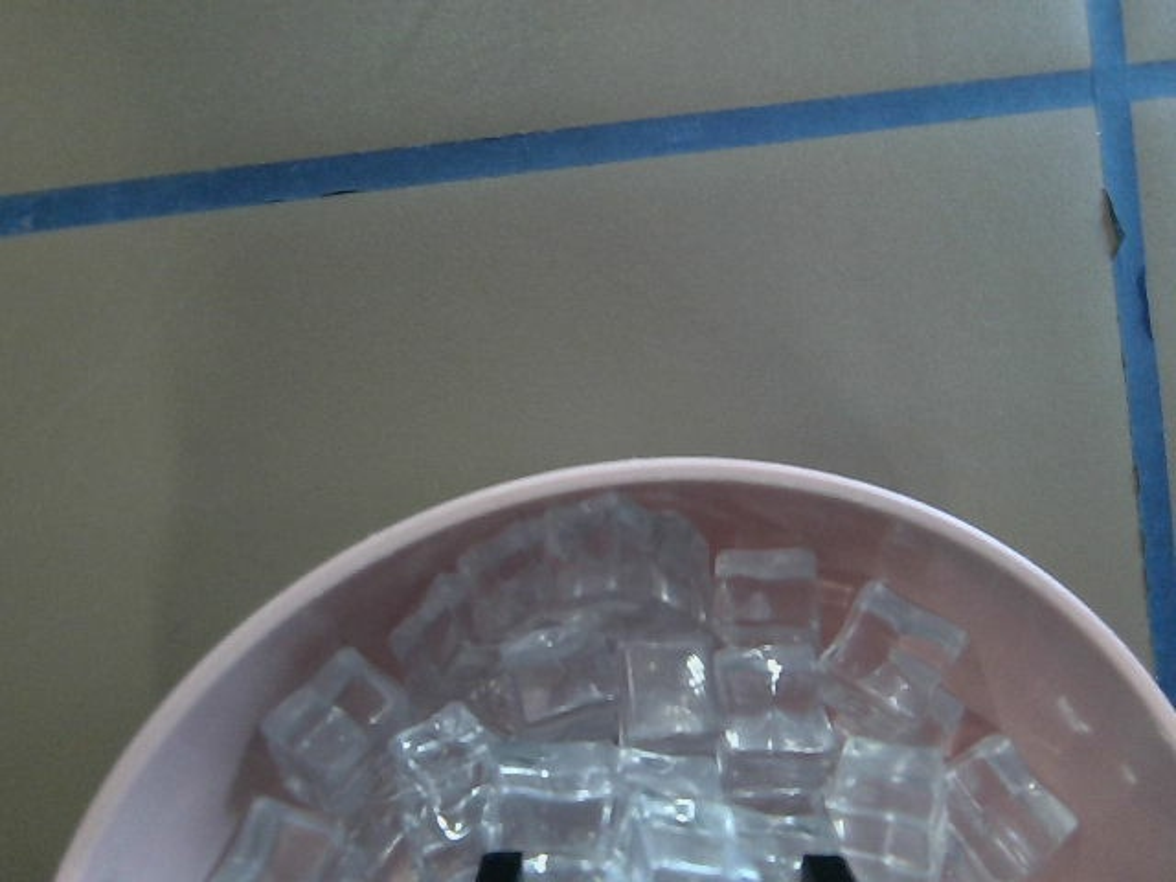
### I'm curious how wide the ice @ (765, 588) is.
~0.9 in

### i need the depth for the ice @ (765, 588)
~7.1 in

